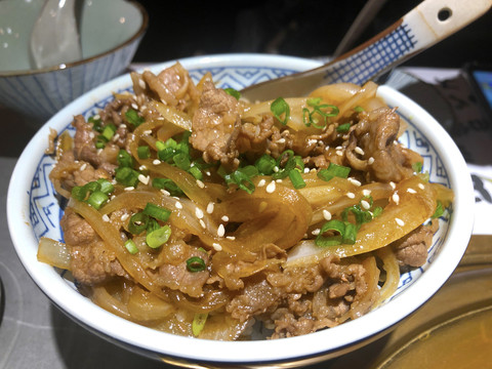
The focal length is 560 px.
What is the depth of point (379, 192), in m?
0.21
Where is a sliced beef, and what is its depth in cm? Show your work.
Location: (216, 126)
Endpoints: (212, 83), (223, 164)
Span in pixels = sqrt((223 - 212)**2 + (164 - 83)**2) = 82 px
Real span ~ 3.1 cm
Depth = focal length * real span / span in pixels = 560 * 3.1 / 82 = 21.2 cm
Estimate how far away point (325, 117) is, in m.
0.23
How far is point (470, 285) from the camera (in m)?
0.24
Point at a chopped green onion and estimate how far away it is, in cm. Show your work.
Location: (333, 172)
Endpoints: (318, 174), (350, 169)
Span in pixels = sqrt((350 - 318)**2 + (174 - 169)**2) = 32 px
Real span ~ 1.2 cm
Depth = focal length * real span / span in pixels = 560 * 1.2 / 32 = 21.0 cm
